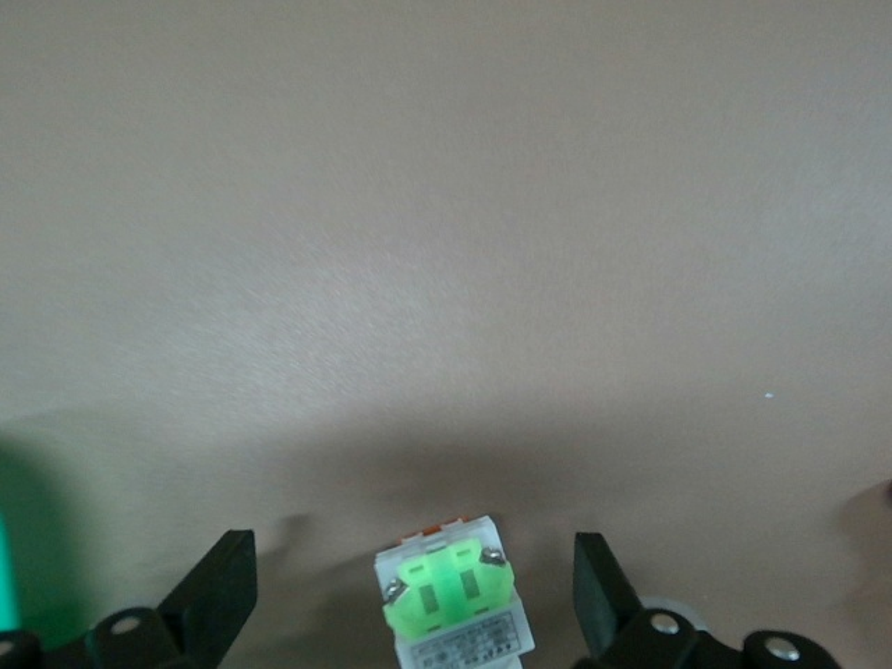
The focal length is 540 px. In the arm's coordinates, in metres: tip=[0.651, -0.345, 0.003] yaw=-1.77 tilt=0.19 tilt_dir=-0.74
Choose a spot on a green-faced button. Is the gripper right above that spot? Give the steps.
Green-faced button: at (455, 605)
Where the gripper would land: (416, 544)
Error right in the image ≈ 0.010 m
Error up in the image ≈ -0.015 m
Image right, in the arm's axes = (cos(yaw), sin(yaw)) = (cos(-1.77), sin(-1.77)) = (-0.198, -0.980)
Image up, in the arm's axes = (-sin(yaw), cos(yaw)) = (0.980, -0.198)
Move = error right × image right + error up × image up = 0.010 × (-0.198, -0.980) + (-0.015) × (0.980, -0.198) = (-0.017, -0.007) m
New position = tip + move = (0.651, -0.345) + (-0.017, -0.007) = (0.634, -0.352) m
Distance to move = √((-0.017)² + (-0.007)²) = 0.018 m
Lined up (within 0.02 m)? 0.018 < 0.02, so yes
